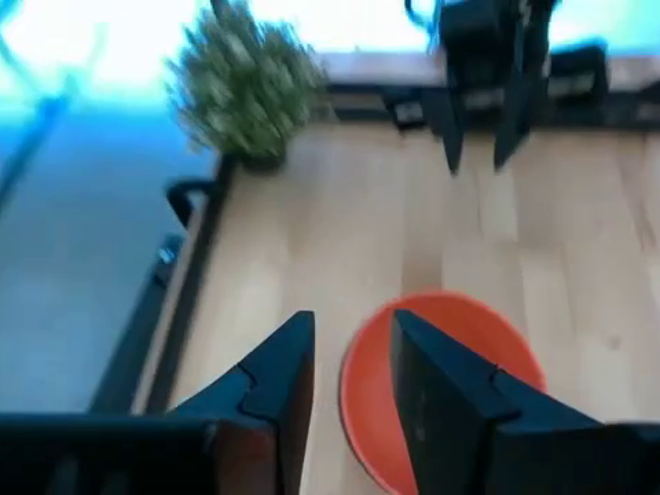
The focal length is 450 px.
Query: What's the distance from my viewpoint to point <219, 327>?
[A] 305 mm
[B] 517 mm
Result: B
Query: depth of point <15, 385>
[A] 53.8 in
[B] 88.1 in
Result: A
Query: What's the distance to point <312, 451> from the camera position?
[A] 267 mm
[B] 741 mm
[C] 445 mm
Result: C
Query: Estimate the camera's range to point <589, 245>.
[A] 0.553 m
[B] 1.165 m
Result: A
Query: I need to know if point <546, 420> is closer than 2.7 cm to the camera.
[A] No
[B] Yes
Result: A
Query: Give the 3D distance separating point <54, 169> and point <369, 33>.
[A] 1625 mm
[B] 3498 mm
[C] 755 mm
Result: A
